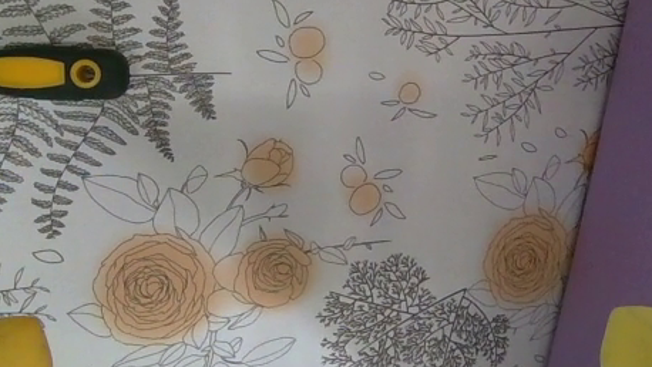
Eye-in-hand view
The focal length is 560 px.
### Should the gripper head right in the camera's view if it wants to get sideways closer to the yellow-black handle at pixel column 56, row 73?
no

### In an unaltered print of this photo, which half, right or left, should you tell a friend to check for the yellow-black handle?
left

